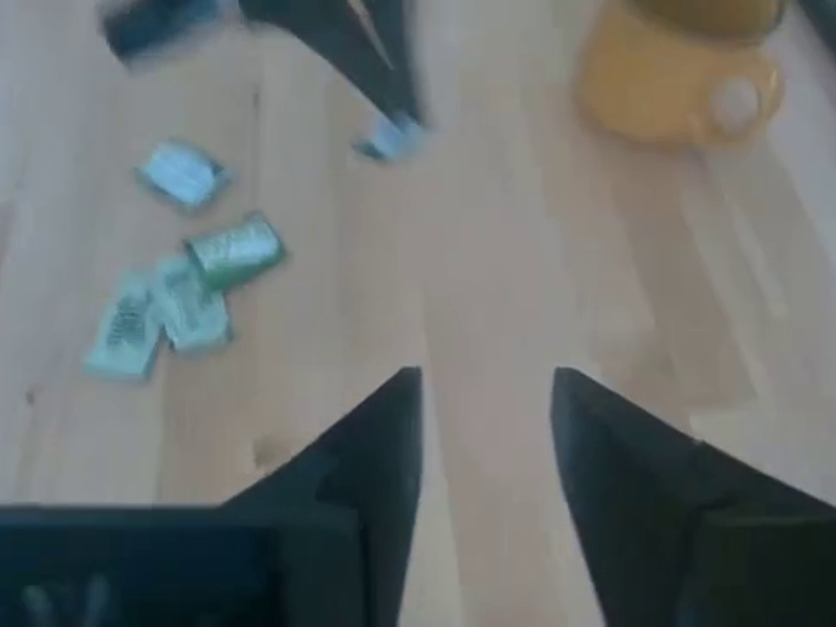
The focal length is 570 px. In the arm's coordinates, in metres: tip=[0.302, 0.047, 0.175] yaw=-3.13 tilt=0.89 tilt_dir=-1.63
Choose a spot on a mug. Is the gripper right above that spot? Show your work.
Mug: at (660, 68)
Going straight down, the gripper lands at: (419, 547)
Error right in the picture ≈ 0.141 m
Error up in the picture ≈ 0.266 m
Picture right, in the arm's axes = (cos(yaw), sin(yaw)) = (cos(-3.13), sin(-3.13)) = (-1.000, -0.012)
Picture up, in the arm's axes = (-sin(yaw), cos(yaw)) = (0.012, -1.000)
Move = error right × picture right + error up × picture up = 0.141 × (-1.000, -0.012) + 0.266 × (0.012, -1.000) = (-0.138, -0.268) m
New position = tip + move = (0.302, 0.047) + (-0.138, -0.268) = (0.164, -0.221) m
Distance to move = √((-0.138)² + (-0.268)²) = 0.301 m
Lined up (within 0.02 m)? 0.301 ≥ 0.02, so no
